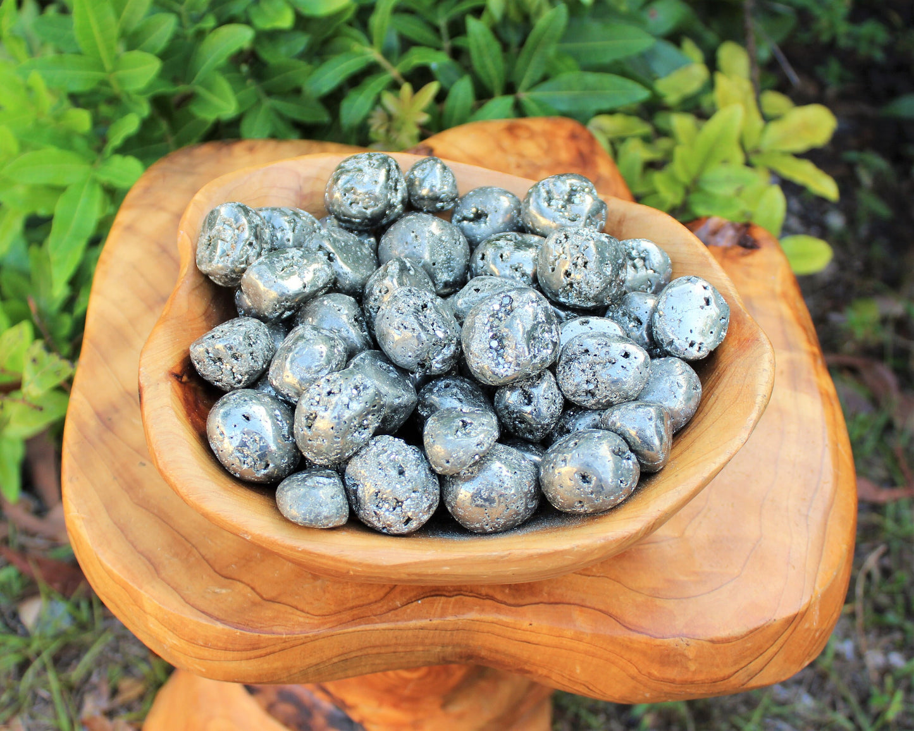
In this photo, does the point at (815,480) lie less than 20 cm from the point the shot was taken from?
nope
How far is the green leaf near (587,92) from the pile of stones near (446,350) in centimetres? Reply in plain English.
Around 15.9 cm.
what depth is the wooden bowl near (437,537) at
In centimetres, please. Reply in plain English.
Around 30.0 cm.
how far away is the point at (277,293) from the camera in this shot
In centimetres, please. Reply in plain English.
Close to 33.0 cm.
